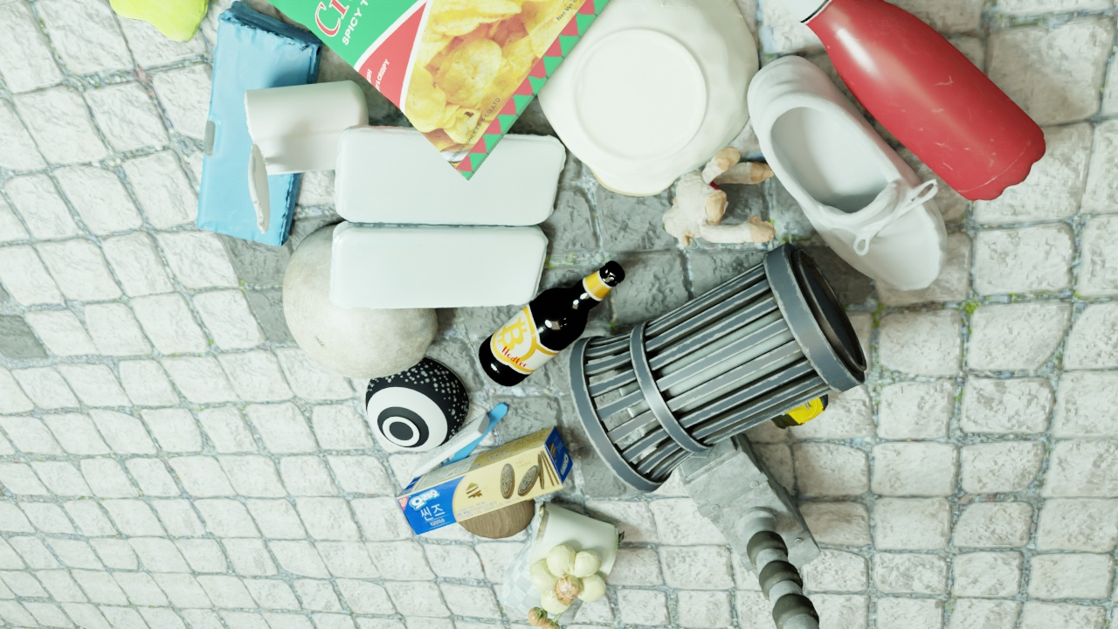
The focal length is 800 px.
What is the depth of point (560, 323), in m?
0.781
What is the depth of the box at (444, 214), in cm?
74.0
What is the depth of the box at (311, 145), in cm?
68.8
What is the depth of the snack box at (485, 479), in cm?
94.4
